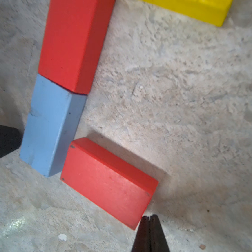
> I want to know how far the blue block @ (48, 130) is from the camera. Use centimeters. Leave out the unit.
10.0
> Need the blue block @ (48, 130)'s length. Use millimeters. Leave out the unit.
61
